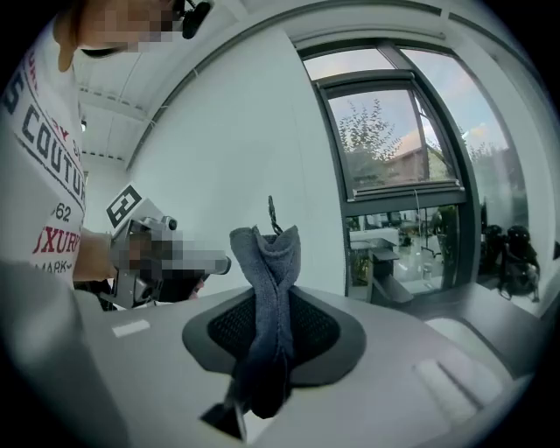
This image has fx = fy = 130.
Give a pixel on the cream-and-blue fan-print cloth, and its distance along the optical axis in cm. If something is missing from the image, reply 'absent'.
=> absent
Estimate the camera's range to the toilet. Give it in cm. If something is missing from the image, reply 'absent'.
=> absent
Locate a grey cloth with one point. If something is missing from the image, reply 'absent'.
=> [267, 298]
